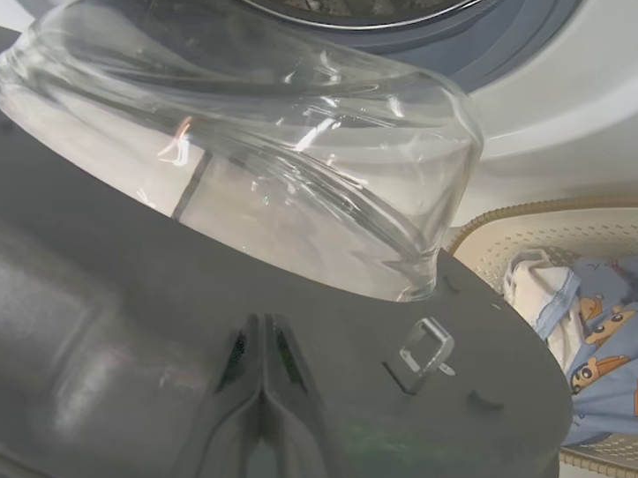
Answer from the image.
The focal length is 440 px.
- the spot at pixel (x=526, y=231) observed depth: 20in
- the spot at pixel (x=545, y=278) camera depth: 21in
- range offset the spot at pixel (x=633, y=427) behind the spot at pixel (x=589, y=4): 2in
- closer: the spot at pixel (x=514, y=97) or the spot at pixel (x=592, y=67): the spot at pixel (x=592, y=67)
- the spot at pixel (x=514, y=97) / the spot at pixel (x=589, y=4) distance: 4in
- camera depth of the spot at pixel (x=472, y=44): 15in
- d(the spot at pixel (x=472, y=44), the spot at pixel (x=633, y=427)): 13in
